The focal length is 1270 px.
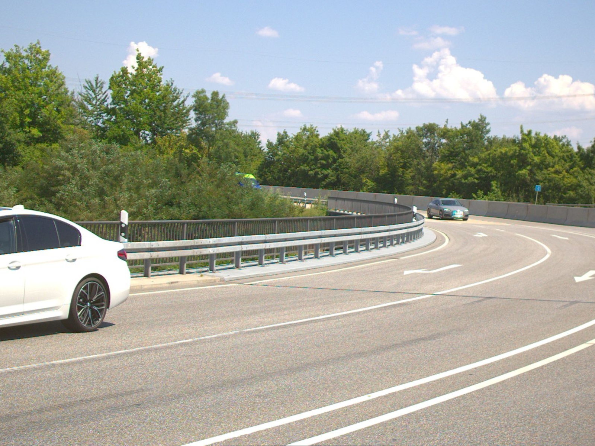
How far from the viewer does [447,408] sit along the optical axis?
1023cm

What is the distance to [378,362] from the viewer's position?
521 inches

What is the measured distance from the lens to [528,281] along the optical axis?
27.3m

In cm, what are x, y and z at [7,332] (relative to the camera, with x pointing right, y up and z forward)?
(-318, -119, 1402)

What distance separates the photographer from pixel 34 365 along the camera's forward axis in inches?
493

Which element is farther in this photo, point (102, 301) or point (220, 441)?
point (102, 301)

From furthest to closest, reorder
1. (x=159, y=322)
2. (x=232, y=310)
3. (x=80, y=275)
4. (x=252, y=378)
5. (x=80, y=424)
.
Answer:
(x=232, y=310) → (x=159, y=322) → (x=80, y=275) → (x=252, y=378) → (x=80, y=424)

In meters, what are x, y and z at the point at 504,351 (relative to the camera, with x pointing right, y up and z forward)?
(2.37, -1.46, 14.54)

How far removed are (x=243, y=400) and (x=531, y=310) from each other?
10.8 metres

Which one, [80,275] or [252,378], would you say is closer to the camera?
[252,378]

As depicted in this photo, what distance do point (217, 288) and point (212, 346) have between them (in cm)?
853

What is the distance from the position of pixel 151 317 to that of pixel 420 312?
4466 mm

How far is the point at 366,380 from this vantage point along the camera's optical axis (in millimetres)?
11934

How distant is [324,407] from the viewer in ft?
33.2

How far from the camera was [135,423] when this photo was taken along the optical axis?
934cm

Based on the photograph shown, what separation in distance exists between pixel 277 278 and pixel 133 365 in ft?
44.8

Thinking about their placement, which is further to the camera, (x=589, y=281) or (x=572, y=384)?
(x=589, y=281)

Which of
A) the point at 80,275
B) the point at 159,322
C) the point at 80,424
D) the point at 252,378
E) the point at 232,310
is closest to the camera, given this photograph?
the point at 80,424

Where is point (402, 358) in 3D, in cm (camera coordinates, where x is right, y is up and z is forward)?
(113, -144, 1367)

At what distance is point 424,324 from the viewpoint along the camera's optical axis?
17.5 metres

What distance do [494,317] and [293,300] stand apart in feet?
11.7

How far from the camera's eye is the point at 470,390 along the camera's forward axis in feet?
37.3

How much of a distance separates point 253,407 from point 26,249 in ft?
16.3
